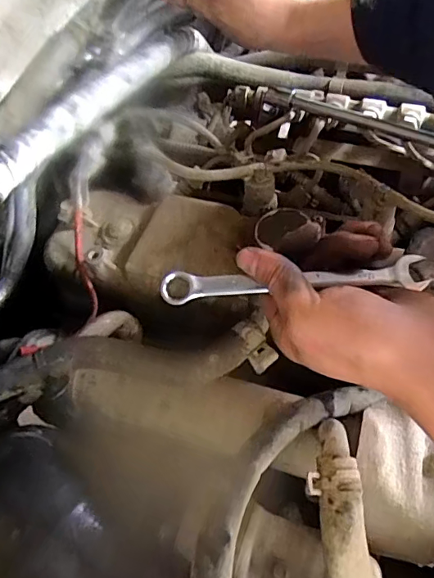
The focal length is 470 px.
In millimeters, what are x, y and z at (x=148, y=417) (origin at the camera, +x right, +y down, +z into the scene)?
(-47, 93, 348)

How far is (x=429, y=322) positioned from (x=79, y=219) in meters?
0.311

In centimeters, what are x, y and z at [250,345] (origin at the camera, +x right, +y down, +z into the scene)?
(2.5, 3.9, 32.5)

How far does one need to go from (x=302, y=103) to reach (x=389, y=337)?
0.291m

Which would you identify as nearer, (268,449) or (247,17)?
(268,449)

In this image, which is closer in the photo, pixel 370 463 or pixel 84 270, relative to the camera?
pixel 370 463

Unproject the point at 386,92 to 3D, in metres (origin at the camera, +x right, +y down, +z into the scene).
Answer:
(0.180, -0.209, 0.476)

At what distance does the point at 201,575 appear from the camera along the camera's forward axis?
24.2 centimetres

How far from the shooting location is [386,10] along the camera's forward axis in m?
0.340

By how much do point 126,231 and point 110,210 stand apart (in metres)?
0.035

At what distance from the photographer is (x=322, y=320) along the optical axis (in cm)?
22.7

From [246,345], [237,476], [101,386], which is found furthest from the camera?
[101,386]

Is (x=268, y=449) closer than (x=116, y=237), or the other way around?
(x=268, y=449)

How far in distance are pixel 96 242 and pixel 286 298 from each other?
0.233m

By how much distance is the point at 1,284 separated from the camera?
454 mm

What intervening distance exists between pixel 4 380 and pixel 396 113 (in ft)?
1.320

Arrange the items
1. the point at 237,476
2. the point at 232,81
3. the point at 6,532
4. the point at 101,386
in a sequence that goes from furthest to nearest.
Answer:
the point at 232,81, the point at 101,386, the point at 237,476, the point at 6,532

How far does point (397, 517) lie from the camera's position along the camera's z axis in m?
0.293

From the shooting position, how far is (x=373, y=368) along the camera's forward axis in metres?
0.217

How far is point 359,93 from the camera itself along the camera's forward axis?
1.633 ft

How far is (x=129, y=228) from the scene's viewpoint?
42.0cm

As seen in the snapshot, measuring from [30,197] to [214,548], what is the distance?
0.309m

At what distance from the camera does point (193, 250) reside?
376 mm
